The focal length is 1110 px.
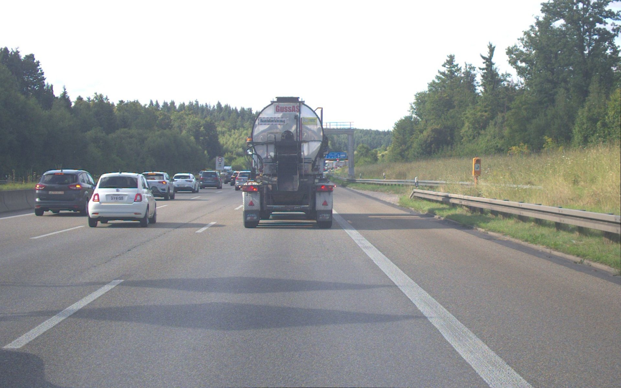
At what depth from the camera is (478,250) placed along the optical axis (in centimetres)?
2166

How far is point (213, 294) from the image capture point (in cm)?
1375

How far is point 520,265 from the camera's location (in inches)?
720

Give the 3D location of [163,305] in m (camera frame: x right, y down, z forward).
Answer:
(-1.67, 1.32, 12.76)

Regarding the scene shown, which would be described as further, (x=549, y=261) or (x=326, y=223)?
(x=326, y=223)

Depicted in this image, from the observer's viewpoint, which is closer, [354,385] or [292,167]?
[354,385]

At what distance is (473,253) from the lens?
20760 mm

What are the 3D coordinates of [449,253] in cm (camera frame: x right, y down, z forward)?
(265, 118, 2076)

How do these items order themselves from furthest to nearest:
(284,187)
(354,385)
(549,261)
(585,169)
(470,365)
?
(585,169)
(284,187)
(549,261)
(470,365)
(354,385)

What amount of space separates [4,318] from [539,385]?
6.02m

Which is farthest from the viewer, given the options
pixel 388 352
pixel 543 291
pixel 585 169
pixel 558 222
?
pixel 585 169

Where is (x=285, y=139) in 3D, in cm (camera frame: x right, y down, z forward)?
(-63, -137, 3007)

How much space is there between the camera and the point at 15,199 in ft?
137

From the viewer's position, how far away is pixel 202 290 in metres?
14.3

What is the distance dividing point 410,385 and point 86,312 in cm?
513

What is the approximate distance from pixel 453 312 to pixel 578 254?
866cm

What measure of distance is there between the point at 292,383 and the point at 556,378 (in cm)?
196

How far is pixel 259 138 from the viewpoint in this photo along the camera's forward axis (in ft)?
115

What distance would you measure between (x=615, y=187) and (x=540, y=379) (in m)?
27.6

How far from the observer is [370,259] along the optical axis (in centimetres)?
1914

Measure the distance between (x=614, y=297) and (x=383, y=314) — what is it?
3348 millimetres

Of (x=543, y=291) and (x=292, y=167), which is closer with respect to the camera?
(x=543, y=291)

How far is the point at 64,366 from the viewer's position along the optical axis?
8756 mm
